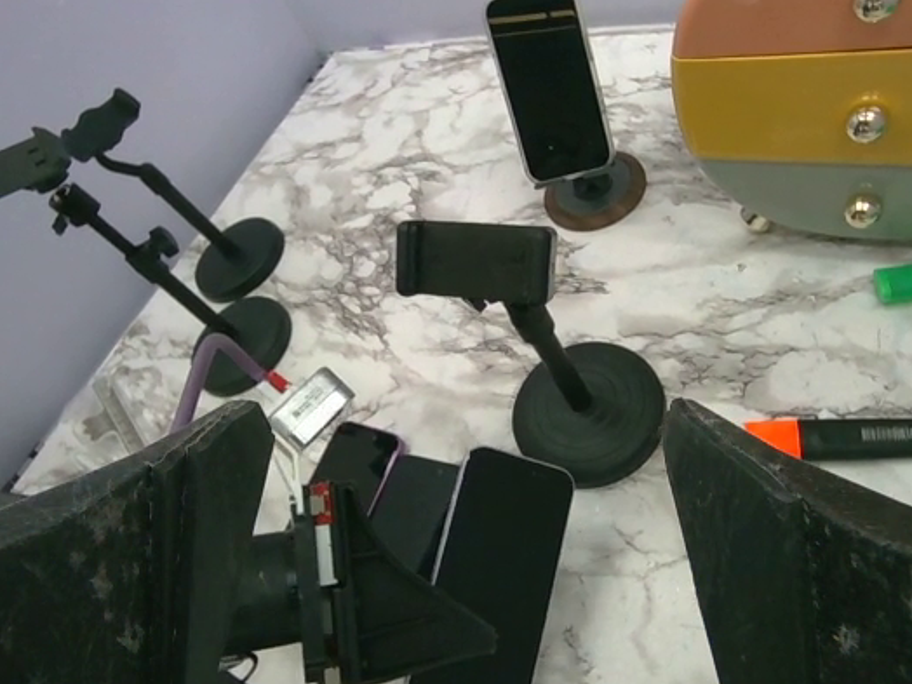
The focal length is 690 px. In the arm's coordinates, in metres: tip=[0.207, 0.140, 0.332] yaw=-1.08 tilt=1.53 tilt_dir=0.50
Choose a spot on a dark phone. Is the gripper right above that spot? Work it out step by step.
Dark phone: at (362, 453)
Where the gripper would land: (691, 679)
Gap right in the picture ~ -0.226 m
Gap up in the picture ~ 0.183 m
Picture right, in the arm's axes = (cos(yaw), sin(yaw)) = (cos(-1.08), sin(-1.08)) = (0.471, -0.882)
Picture up, in the arm's axes = (-sin(yaw), cos(yaw)) = (0.882, 0.471)
Move = gap right * picture right + gap up * picture up = -0.226 * (0.471, -0.882) + 0.183 * (0.882, 0.471) = (0.055, 0.286) m
New position = tip + move = (0.207, 0.140) + (0.055, 0.286) = (0.262, 0.426) m
Distance to move = sqrt(0.055**2 + 0.286**2) = 0.291 m
Lined up (within 0.02 m)? 0.291 >= 0.02, so no
